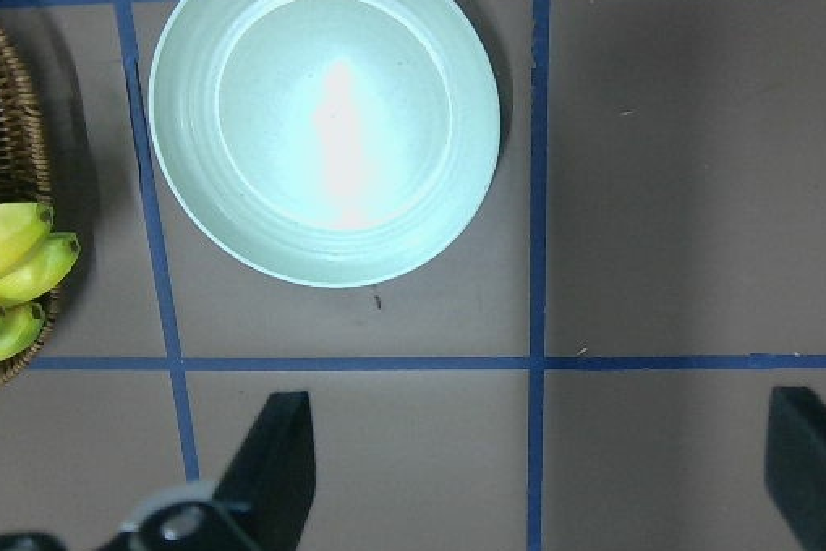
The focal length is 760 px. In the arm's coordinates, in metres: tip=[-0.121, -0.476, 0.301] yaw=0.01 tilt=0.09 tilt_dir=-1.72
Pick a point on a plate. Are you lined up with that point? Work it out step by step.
Plate: pixel (326, 107)
Spot straight below the gripper: (521, 139)
Error right in the picture: about -0.113 m
Error up in the picture: about 0.021 m
Picture right, in the arm's axes = (cos(yaw), sin(yaw)) = (cos(0.01), sin(0.01)) = (1.000, 0.010)
Picture up, in the arm's axes = (-sin(yaw), cos(yaw)) = (-0.010, 1.000)
Move = error right * picture right + error up * picture up = -0.113 * (1.000, 0.010) + 0.021 * (-0.010, 1.000) = (-0.113, 0.020) m
Goal = tip + move = (-0.121, -0.476) + (-0.113, 0.020) = (-0.234, -0.456) m
Distance to move = sqrt((-0.113)^2 + 0.020^2) = 0.115 m
Lined up (within 0.02 m)? 0.115 >= 0.02, so no
